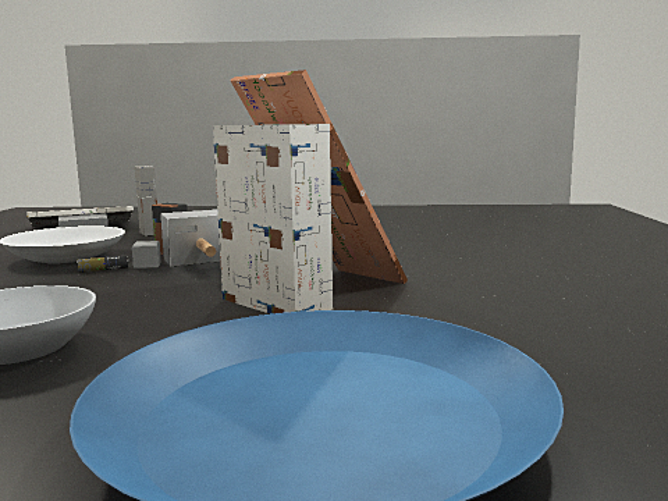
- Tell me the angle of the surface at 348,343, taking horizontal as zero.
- 34 deg
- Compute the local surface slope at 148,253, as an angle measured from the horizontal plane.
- 89 deg
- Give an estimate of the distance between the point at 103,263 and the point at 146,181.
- 23.0 cm
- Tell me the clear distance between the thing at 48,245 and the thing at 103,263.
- 2.4 cm
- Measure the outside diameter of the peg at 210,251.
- 1.1 cm
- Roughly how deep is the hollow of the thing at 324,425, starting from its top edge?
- 2.0 cm
